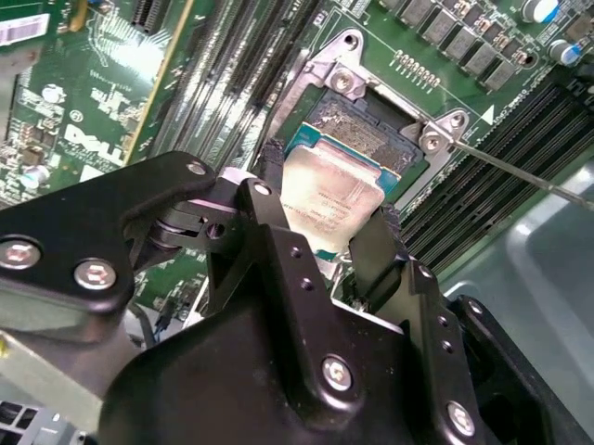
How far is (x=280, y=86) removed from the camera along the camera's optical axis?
0.483ft

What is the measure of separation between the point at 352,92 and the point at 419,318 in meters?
0.093

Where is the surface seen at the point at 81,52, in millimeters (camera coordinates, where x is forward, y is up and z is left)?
(144, 67, 85)

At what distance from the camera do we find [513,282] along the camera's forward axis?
17.1cm

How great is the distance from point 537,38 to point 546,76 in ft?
0.052

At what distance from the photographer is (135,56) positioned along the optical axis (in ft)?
0.473

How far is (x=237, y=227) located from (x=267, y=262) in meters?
0.029

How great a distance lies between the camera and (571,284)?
150mm

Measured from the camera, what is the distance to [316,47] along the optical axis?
0.139m

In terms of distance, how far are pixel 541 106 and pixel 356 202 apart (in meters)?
0.085

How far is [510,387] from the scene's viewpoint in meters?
0.089

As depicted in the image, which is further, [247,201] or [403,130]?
[403,130]

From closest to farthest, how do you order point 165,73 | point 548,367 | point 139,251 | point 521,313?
point 139,251 → point 165,73 → point 548,367 → point 521,313

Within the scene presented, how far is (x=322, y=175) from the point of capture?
0.463 feet

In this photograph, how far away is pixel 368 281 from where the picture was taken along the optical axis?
0.439 ft

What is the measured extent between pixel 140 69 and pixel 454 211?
153 millimetres

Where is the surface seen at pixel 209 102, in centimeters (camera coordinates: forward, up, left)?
(15.1, 4.9, 3.5)

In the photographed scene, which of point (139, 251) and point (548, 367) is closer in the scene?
point (139, 251)

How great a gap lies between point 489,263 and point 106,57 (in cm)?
19.9

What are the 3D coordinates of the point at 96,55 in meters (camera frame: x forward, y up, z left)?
(0.144, 0.066, 0.079)

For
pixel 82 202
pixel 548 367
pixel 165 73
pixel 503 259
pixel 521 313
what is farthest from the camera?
pixel 503 259

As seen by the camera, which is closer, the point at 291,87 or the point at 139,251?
the point at 139,251

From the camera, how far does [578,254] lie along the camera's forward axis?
0.153 m
